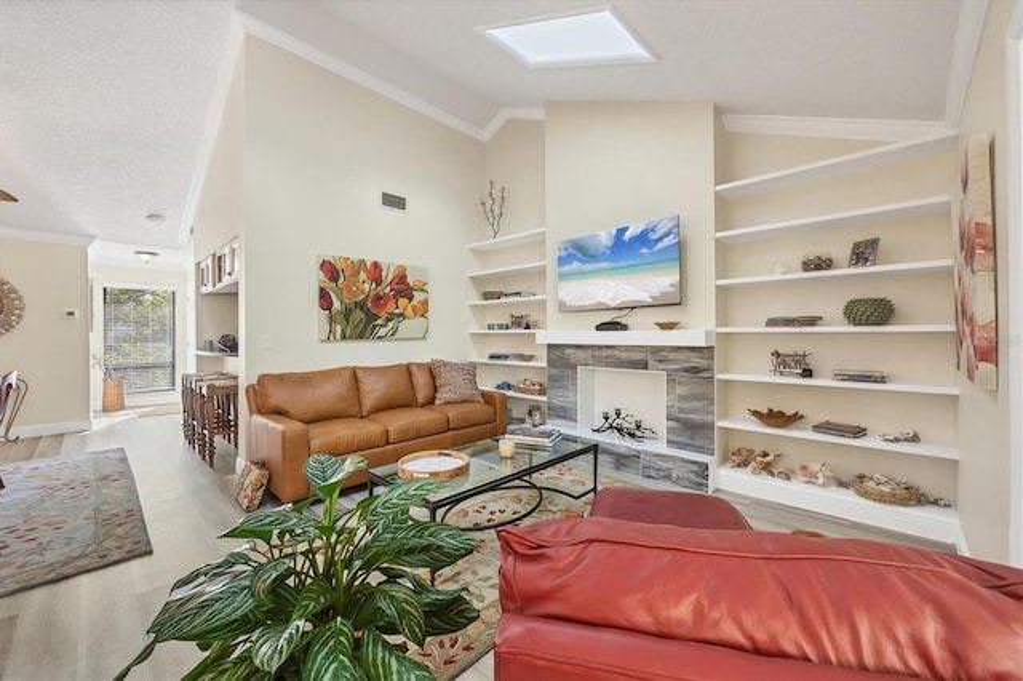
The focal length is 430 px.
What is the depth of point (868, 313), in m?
2.828
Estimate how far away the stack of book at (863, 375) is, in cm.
292.4
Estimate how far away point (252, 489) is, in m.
3.082
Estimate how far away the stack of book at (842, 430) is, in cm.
296.9
